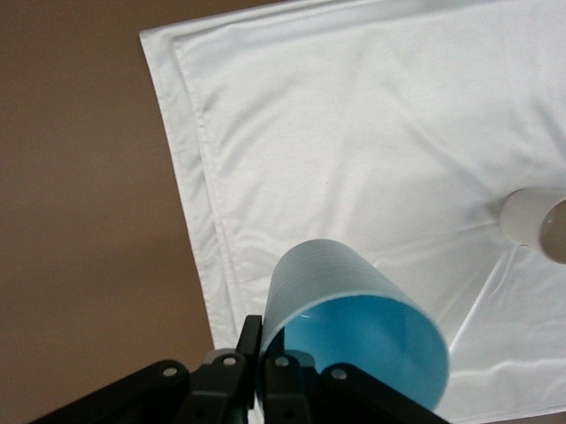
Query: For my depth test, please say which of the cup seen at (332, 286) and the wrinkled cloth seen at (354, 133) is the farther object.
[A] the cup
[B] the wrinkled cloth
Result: B
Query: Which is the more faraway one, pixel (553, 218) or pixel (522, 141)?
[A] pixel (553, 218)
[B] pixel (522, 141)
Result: B
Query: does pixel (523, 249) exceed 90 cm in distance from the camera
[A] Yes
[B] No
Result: B
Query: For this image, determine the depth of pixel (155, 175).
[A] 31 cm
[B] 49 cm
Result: B
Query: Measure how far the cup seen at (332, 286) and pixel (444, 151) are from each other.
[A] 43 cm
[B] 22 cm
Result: A
